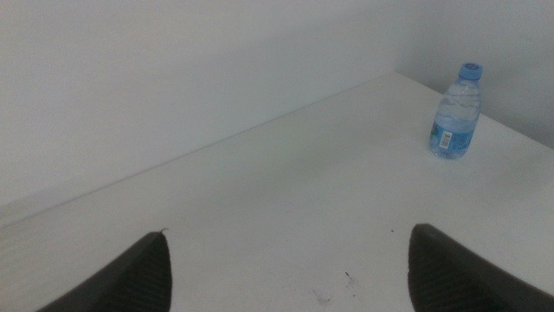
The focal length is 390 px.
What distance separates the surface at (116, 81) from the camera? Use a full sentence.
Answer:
The surface at (116, 81) appears at a camera distance of 58 cm.
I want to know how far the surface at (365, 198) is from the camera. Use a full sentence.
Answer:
The surface at (365, 198) lies at roughly 62 cm from the camera.
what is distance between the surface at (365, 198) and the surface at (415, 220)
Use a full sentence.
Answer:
A string stretched from the surface at (365, 198) to the surface at (415, 220) would measure 8 cm.
